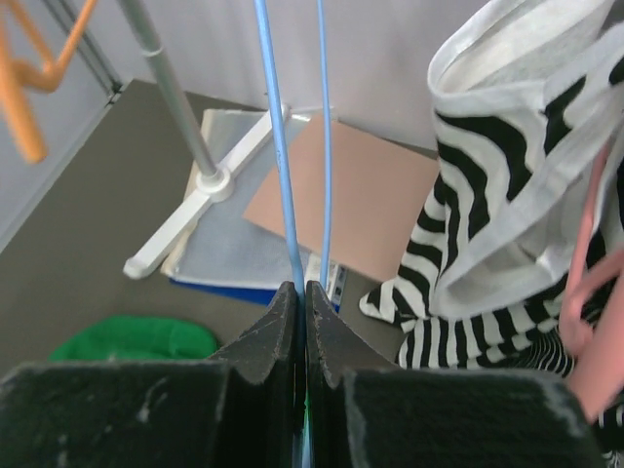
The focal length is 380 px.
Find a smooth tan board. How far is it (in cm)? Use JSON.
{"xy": [384, 180], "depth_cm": 58.5}
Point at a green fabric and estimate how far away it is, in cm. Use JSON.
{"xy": [124, 336], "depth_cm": 50.0}
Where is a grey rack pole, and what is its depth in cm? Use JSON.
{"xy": [137, 17], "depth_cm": 35.2}
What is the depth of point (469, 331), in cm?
33.3
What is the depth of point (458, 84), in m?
0.231
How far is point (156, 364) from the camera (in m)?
0.034
